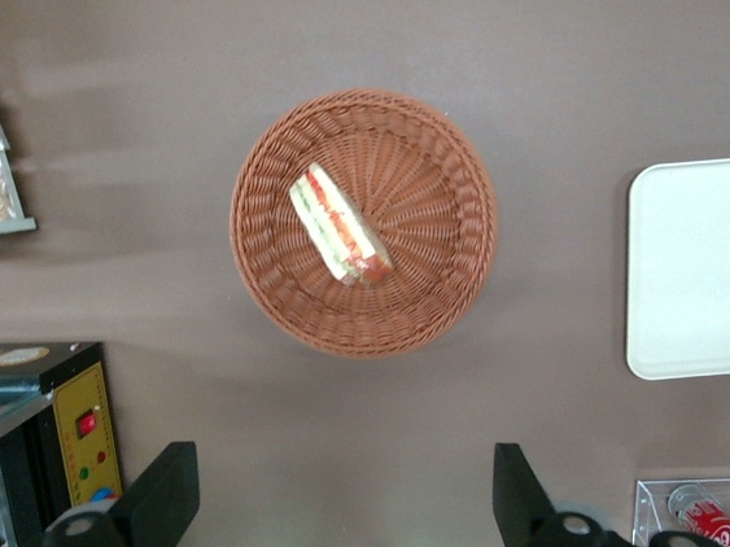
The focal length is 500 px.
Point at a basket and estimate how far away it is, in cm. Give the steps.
Location: (411, 171)
Edge pixels: (363, 90), (363, 357)
Span in the image = 357 - 90 = 267 px
Actual span: about 29.2 cm
Distance from the camera = focal length * actual span / span in the image = 500 * 29.2 / 267 = 54.7 cm
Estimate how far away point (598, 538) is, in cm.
9.9
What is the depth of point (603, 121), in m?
0.574
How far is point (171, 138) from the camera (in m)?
0.587
